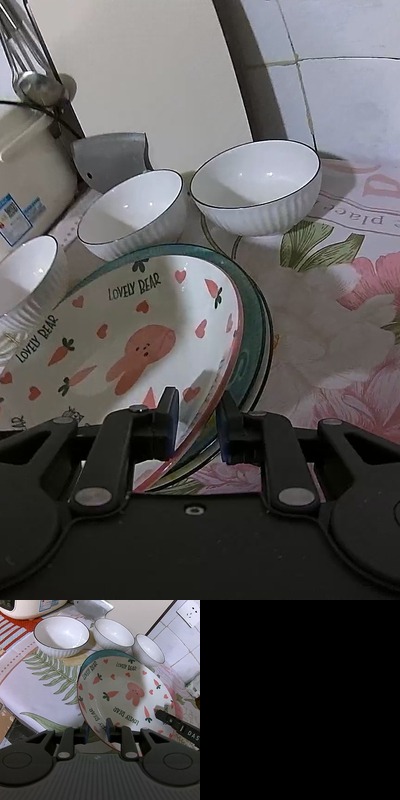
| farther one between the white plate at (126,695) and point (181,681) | point (181,681) |
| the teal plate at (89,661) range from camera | 19.8 centimeters |
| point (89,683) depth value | 19.0 centimeters |
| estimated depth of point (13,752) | 5.2 centimeters |
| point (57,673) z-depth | 22.2 centimeters |
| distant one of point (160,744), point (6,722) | point (6,722) |
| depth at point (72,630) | 23.0 centimeters |
